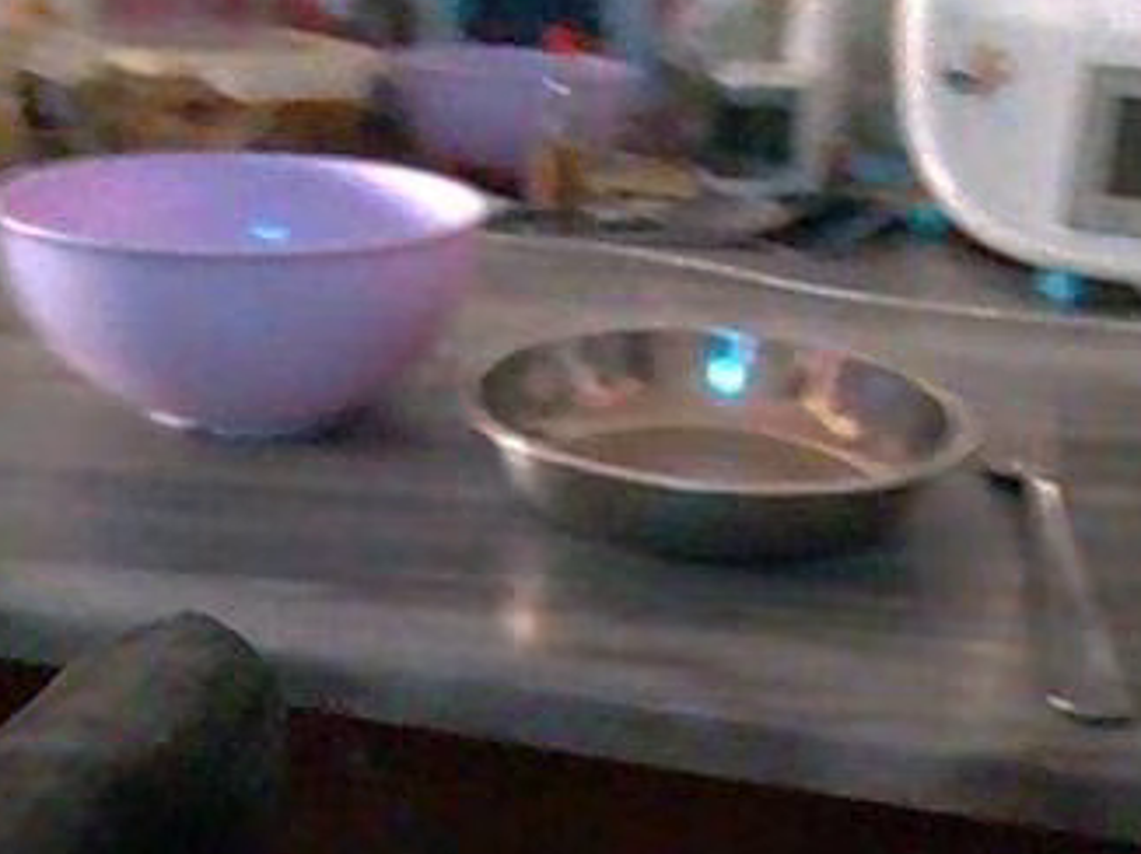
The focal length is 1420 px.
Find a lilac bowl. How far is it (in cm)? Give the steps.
Pixel: (243, 295)
Edge pixels: (15, 295), (460, 295)
Size in pixels = 460 - 15 = 445 px
Actual size ~ 11.4 cm
Depth = focal length * actual size / size in pixels = 1420 * 11.4 / 445 = 36.4 cm
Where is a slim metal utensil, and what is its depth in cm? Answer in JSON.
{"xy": [1072, 645], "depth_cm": 32.4}
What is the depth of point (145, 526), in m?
0.34
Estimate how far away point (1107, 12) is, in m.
0.61
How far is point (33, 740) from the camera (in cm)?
7.8
